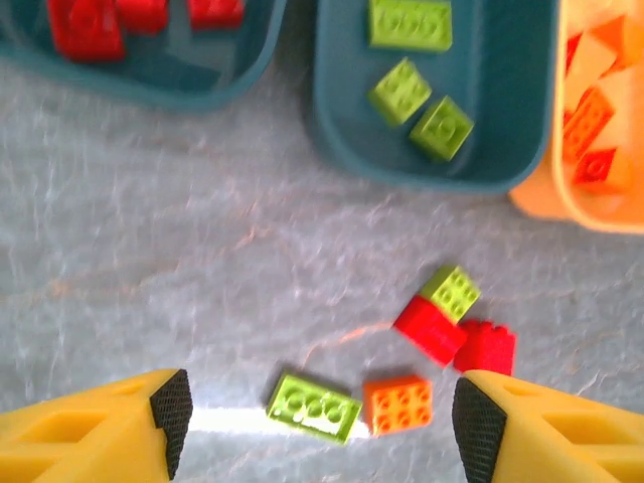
Imagine wiping the image blank with a sideways stroke beginning at the right border. Does the small olive-green brick at (450, 289) vanish ahead of the centre point?
=> yes
Is the red lego at (421, 322) closer to the image's left edge than to its right edge?
=> no
Which side of the small olive-green brick at (450, 289) would you tap to send it toward the middle of the picture, right or left?
=> right
With pixel x increasing to the right, is the red lego at (421, 322)'s x-coordinate minus the image centre's x negative or positive?
=> positive
